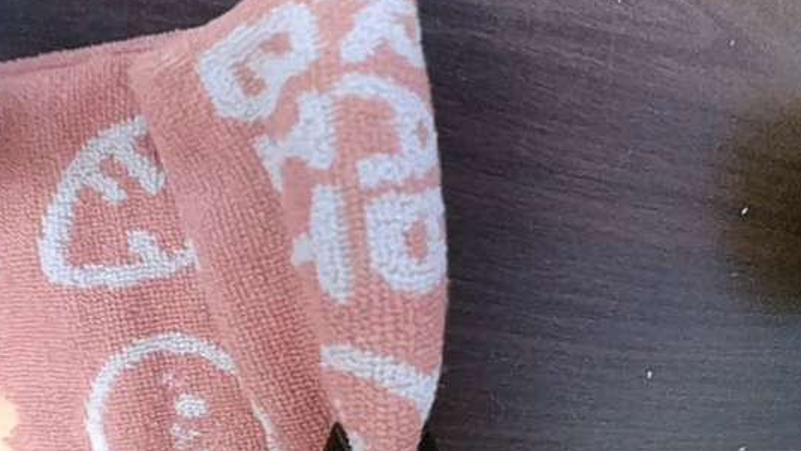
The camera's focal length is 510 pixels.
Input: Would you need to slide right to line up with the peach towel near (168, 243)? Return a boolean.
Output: false
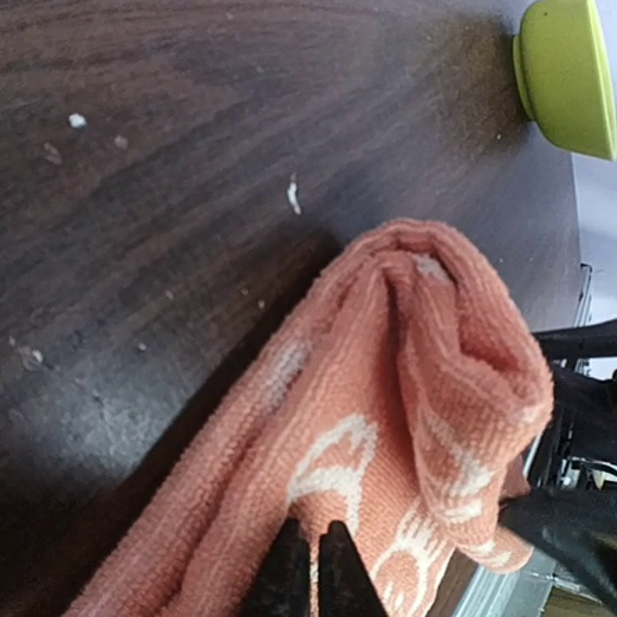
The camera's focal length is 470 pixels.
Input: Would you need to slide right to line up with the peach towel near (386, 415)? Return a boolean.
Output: true
